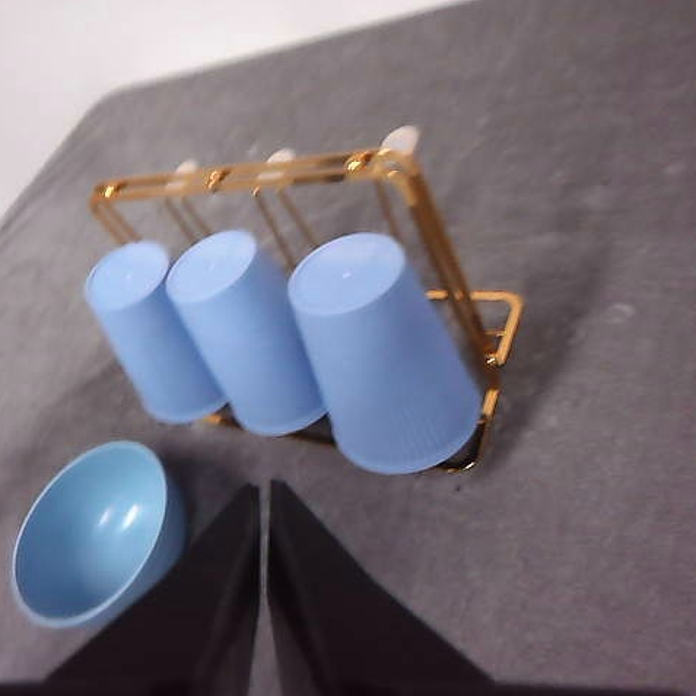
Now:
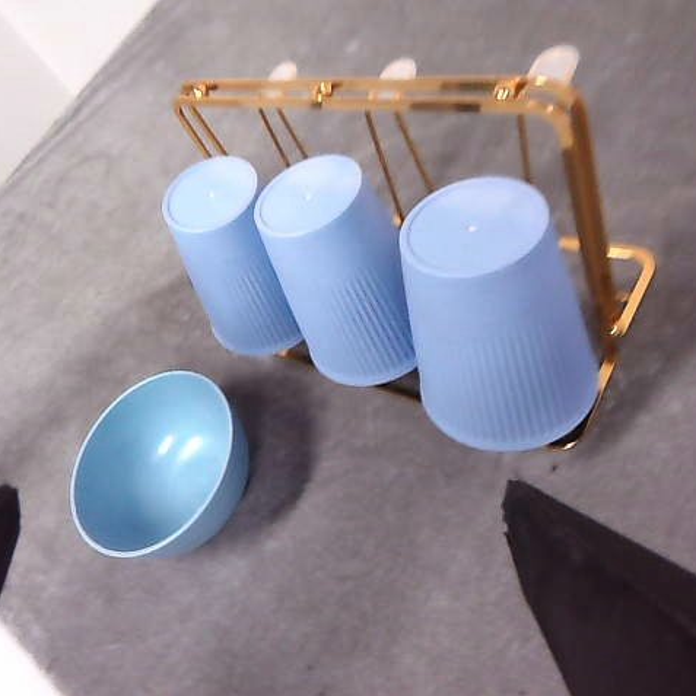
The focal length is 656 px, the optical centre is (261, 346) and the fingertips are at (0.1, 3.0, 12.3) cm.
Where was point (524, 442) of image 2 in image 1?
[423, 461]
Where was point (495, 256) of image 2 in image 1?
[366, 294]
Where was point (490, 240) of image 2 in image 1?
[361, 282]
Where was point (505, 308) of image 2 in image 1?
[380, 337]
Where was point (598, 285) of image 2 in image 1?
[470, 323]
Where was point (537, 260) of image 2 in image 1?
[399, 294]
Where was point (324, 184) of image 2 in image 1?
[224, 254]
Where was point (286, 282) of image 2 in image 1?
[201, 343]
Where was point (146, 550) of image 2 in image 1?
[90, 614]
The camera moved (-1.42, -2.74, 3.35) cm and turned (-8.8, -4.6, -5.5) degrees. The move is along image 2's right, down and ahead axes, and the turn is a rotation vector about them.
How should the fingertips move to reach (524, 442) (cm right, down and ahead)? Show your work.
Match in image 1: (423, 461)
Lens distortion: small
Without the rotation = (423, 461) rotated by (8.8, 4.6, 5.5) degrees = (470, 378)
Shift in y = 378 - 442 = -64 px
Pixels from centre = 378 - 346 = 32 px
Depth = (focal length · move down - pixels from centre · move ahead) / shift = (656 · (-2.74) - 32 · 3.35) / (-64) = (-1797.44 - 107.2) / (-64) = -1904.64 / (-64) = 29.8 cm
Right of the camera = (x - centre x) · depth / focal length = (524 - 261) · 29.8 / 656 = 11.9 cm
Down from the camera = (y - centre y) · depth / focal length = (442 - 346) · 29.8 / 656 = 4.4 cm
From the fingertips = (right, down, depth) - fingertips = (11.9, 4.4, 29.8) - (0.1, 3.0, 12.3) = (11.8, 1.4, 17.5) cm
Between the fingers? no
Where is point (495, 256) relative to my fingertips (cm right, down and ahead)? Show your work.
Match in image 1: (366, 294)
Lens distortion: small
Without the rotation = (366, 294) rotated by (8.8, 4.6, 5.5) degrees = (434, 202)
Shift in x = 434 - 495 = -61 px
Pixels from centre = 434 - 261 = 173 px
Depth = (focal length · move right - pixels from centre · move ahead) / shift = (656 · (-1.42) - 173 · 3.35) / (-61) = (-931.52 - 579.55) / (-61) = -1511.07 / (-61) = 24.8 cm
Right of the camera = (x - centre x) · depth / focal length = (495 - 261) · 24.8 / 656 = 8.8 cm
Down from the camera = (y - centre y) · depth / focal length = (256 - 346) · 24.8 / 656 = -3.4 cm
From the fingertips = (right, down, depth) - fingertips = (8.8, -3.4, 24.8) - (0.1, 3.0, 12.3) = (8.7, -6.4, 12.5) cm
Between the fingers? no
